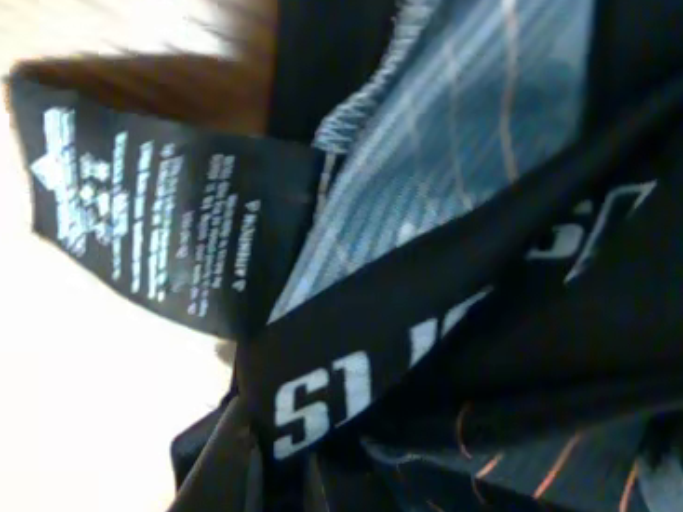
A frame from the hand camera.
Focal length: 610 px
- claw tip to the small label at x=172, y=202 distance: 4 centimetres
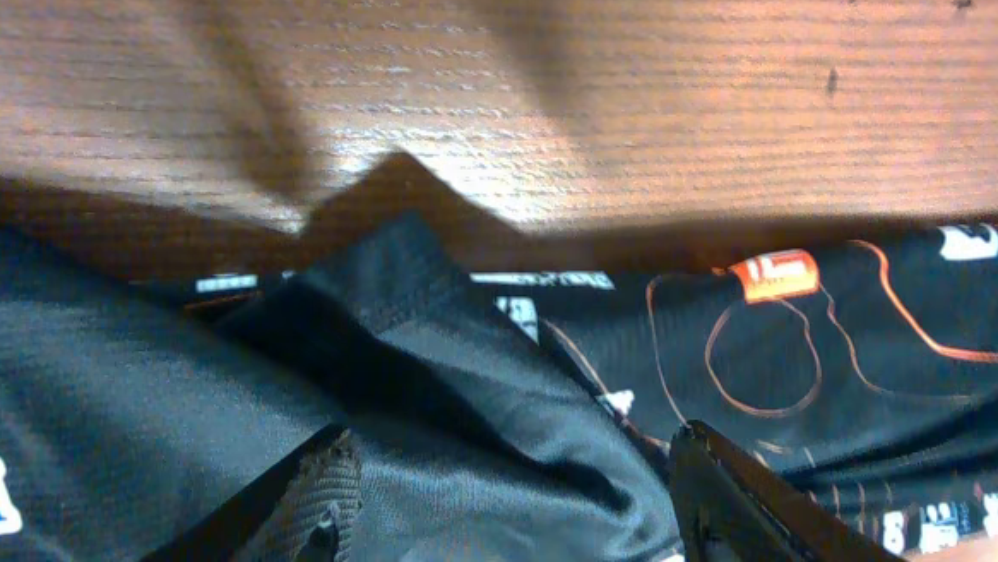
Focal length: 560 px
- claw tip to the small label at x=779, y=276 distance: 9 centimetres
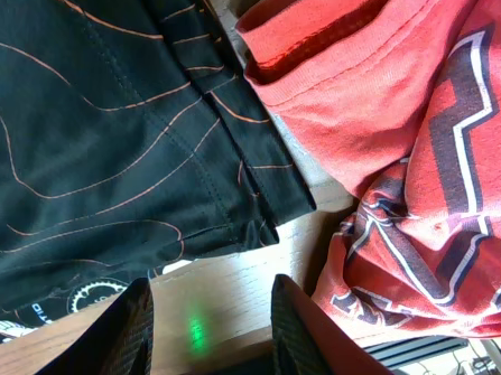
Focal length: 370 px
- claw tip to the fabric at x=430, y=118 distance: 10 centimetres
